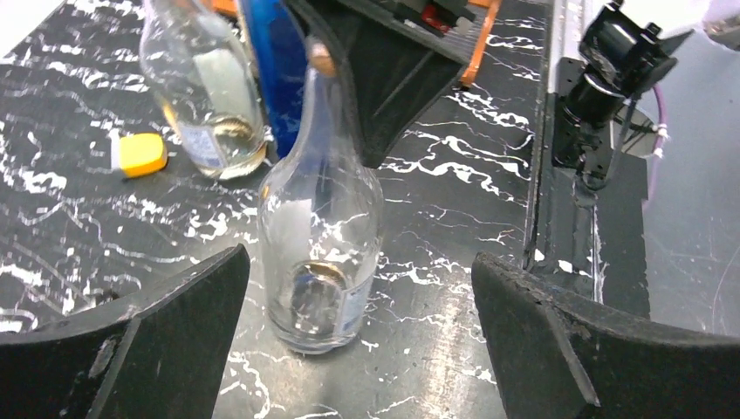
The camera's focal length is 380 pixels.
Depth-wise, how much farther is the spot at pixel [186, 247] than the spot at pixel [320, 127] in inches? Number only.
7.1
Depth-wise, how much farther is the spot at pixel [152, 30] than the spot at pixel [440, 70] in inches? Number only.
4.4
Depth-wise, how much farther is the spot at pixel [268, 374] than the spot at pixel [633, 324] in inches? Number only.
10.0
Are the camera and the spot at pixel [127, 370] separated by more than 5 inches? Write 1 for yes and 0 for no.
0
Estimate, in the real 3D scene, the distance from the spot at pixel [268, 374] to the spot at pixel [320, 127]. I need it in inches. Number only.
9.3
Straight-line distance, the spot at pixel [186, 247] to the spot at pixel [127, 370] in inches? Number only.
13.3
